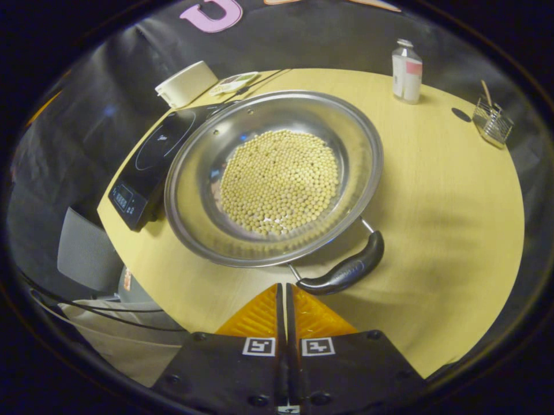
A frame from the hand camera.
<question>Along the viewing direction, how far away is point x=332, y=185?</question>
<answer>22.3 cm</answer>
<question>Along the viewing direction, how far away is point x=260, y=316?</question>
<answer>9.2 cm</answer>
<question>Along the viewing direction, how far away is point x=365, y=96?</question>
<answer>30.6 cm</answer>
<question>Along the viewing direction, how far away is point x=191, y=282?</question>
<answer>23.6 cm</answer>
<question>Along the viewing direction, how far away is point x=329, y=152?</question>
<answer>24.0 cm</answer>
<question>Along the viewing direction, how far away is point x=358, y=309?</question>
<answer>16.1 cm</answer>
